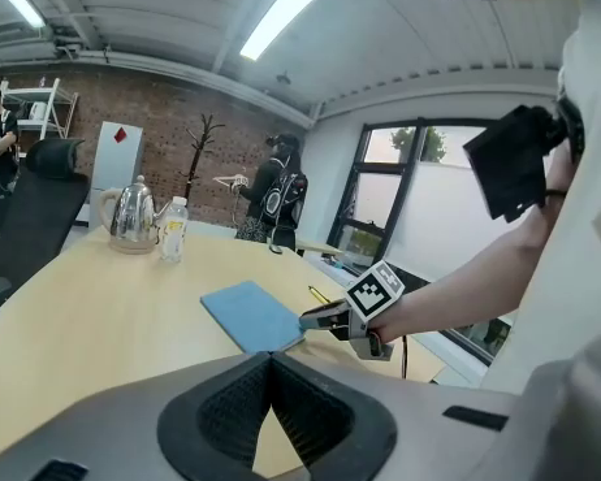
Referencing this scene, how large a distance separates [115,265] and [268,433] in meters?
0.52

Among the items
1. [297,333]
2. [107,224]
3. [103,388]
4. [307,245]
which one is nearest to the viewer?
[103,388]

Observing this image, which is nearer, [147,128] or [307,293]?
[307,293]

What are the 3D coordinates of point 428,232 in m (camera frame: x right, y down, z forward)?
(1.347, -0.106, 1.951)

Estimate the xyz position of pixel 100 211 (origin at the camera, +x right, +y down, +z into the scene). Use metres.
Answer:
(-0.624, -0.112, 0.432)

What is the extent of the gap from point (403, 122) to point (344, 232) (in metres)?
1.69

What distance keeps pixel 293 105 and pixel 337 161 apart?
137.2 cm

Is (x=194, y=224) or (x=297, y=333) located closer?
(x=297, y=333)

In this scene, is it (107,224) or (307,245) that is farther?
(307,245)

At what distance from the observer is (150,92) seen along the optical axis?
2024mm

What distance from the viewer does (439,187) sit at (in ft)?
6.29

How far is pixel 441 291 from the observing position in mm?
271

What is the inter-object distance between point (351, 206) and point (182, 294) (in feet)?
9.19

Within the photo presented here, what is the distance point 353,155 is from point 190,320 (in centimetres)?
310.8

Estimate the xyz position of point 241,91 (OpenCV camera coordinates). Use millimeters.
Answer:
(-799, -2279, 2526)

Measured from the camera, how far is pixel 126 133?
1676 millimetres

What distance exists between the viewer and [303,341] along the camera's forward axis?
39.1cm

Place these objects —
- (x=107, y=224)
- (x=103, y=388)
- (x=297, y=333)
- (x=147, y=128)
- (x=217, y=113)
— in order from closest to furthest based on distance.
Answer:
1. (x=103, y=388)
2. (x=297, y=333)
3. (x=107, y=224)
4. (x=147, y=128)
5. (x=217, y=113)

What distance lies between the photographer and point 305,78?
2.44 metres

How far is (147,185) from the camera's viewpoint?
2.39 metres

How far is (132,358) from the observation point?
186 mm

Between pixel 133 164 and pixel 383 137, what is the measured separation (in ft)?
10.81

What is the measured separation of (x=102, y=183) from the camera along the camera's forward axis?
1650 mm
